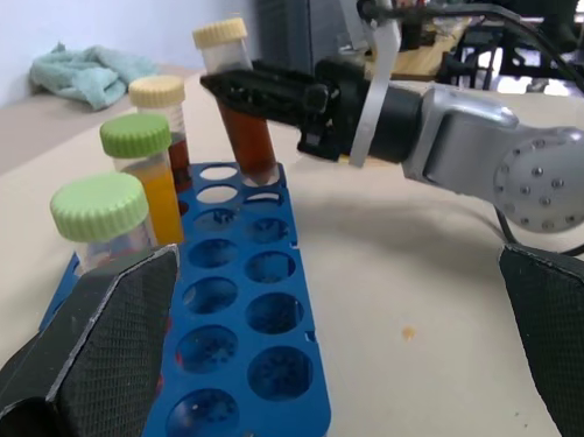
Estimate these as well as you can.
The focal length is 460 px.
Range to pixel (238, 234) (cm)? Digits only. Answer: 27.8
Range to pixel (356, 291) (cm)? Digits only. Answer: 29.2
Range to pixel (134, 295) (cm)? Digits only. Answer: 7.9
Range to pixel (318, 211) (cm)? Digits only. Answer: 37.4
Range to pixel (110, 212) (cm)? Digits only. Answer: 16.7
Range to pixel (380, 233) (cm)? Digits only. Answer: 34.2
